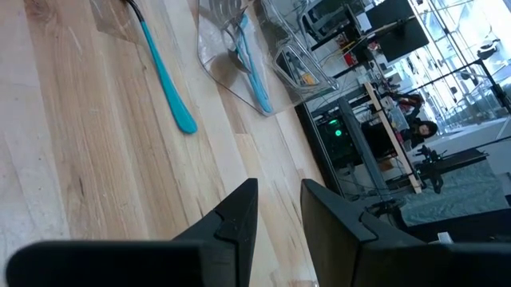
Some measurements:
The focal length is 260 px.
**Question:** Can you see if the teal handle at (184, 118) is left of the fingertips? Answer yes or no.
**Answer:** yes

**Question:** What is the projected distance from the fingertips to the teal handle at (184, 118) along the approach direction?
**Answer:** 13.6cm

